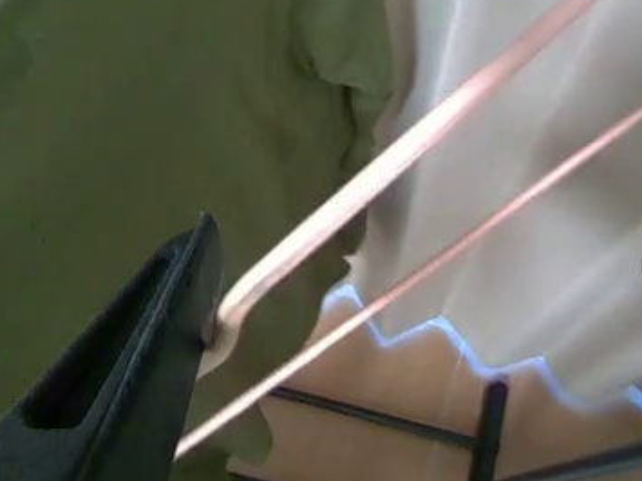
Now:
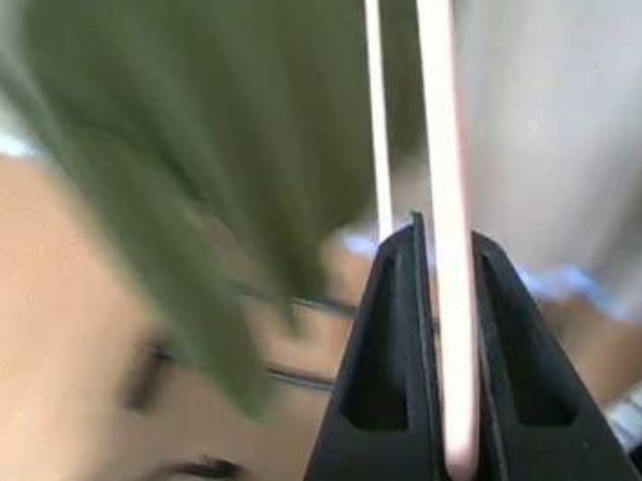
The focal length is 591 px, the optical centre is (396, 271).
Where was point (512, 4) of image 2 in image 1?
[516, 158]
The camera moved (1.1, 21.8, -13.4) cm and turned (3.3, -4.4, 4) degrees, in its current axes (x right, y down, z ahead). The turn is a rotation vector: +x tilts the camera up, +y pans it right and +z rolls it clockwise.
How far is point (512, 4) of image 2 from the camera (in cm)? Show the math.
Same point in image 1: (516, 158)
Lens distortion: small
With the camera's turn undone = (516, 158) rotated by (-3.3, 4.4, -4) degrees = (556, 181)
Shift in y = 181 - 4 = 177 px
Pixels from centre = 181 - 271 = -90 px
Depth = (focal length * move down - pixels from centre * move ahead) / shift = (591 * 21.8 - (-90) * (-13.4)) / 177 = (12883.8 - 1206) / 177 = 11677.8 / 177 = 66.0 cm
